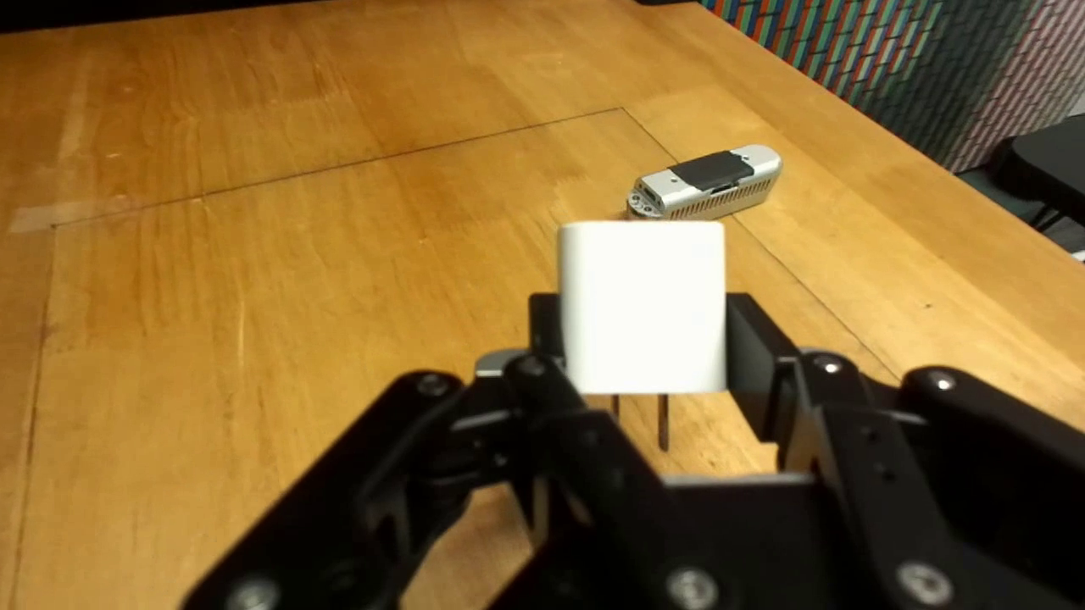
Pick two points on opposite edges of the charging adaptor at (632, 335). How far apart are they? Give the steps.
Real span ≈ 4.0 cm
Edges: (560, 335), (724, 335)
Apparent span = 724 - 560 = 164 px
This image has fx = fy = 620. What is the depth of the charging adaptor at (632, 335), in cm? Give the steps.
Depth = focal length · real span / apparent span = 620 · 4.0 / 164 = 15.1 cm
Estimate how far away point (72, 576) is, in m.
0.18
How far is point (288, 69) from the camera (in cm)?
41.0
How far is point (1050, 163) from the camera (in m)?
0.34
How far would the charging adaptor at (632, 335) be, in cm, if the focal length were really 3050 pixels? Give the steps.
Depth = focal length · real span / apparent span = 3050 · 4.0 / 164 = 74.4 cm
